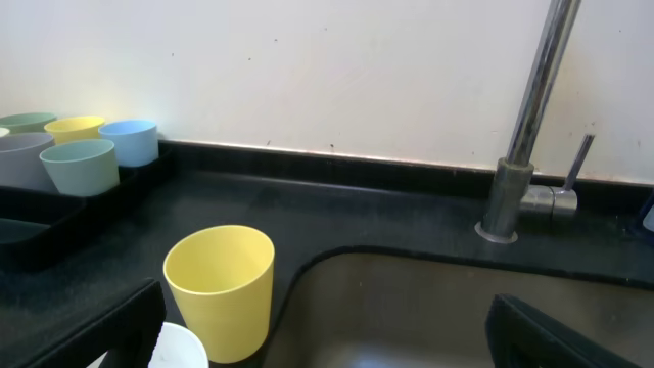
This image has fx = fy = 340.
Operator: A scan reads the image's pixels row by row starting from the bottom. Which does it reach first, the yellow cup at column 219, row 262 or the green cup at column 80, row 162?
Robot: The yellow cup.
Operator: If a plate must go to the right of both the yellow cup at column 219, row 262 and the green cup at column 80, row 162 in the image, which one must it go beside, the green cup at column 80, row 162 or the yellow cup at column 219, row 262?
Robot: The yellow cup.
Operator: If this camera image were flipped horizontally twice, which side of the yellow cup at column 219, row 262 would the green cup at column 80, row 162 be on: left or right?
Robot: Left.
